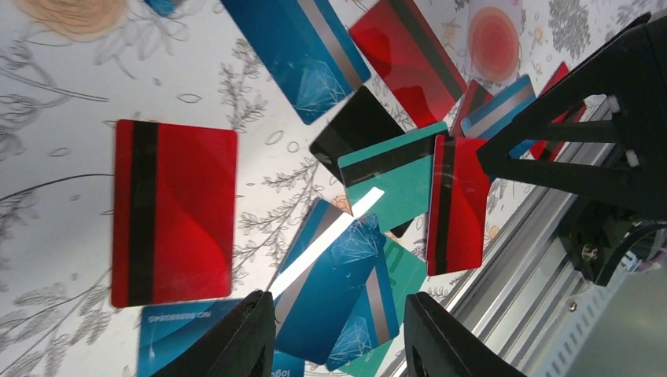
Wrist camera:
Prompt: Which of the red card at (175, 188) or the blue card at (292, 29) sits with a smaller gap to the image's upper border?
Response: the blue card

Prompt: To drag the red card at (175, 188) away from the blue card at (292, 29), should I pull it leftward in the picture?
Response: yes

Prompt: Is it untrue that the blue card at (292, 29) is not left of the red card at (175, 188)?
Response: no

